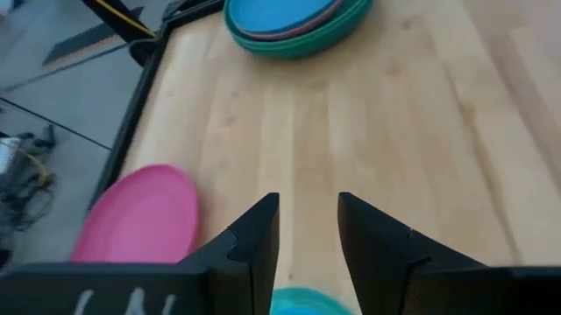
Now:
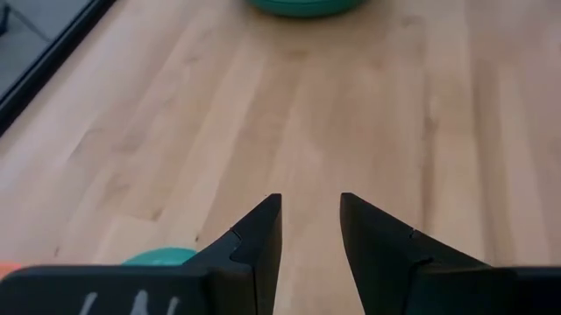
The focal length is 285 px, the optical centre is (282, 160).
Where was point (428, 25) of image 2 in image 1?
[428, 20]
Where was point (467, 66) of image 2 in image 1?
[480, 44]
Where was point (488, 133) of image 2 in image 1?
[526, 99]
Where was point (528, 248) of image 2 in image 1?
out of view
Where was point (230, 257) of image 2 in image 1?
on the gripper
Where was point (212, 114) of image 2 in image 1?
[263, 161]
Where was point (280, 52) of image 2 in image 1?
[303, 88]
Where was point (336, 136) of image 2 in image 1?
[381, 146]
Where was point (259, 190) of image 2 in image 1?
[329, 216]
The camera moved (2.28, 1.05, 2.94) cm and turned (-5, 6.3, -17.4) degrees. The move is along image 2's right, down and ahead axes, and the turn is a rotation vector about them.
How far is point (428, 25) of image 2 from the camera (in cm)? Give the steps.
Match in image 1: (428, 20)
Lens distortion: small
Without the rotation = (428, 20) rotated by (5, -6.3, 17.4) degrees = (433, 43)
Shift in y = 43 - 25 = 18 px
Pixels from centre = 43 - 160 = -117 px
Depth = (focal length · move down - pixels from centre · move ahead) / shift = (285 · 1.05 - (-117) · 2.94) / 18 = (299.25 - (-343.98)) / 18 = 643.23 / 18 = 35.7 cm
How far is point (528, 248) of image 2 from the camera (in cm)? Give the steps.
Match in image 1: out of view, so can't triangulate
Estimated depth ≈ 22.0 cm
